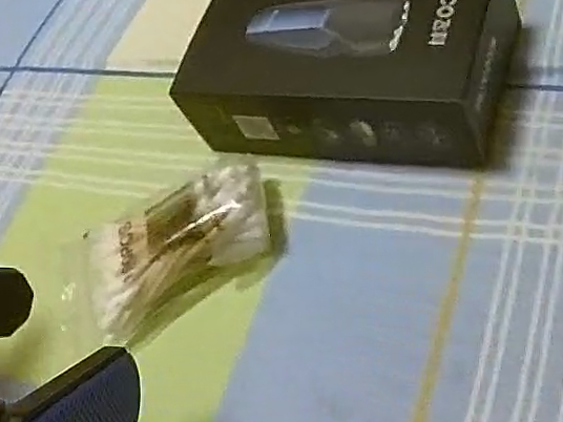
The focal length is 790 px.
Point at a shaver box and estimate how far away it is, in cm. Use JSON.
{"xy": [331, 59], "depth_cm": 30.1}
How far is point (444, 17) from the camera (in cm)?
29.8
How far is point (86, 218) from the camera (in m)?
0.34
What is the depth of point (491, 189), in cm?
29.9
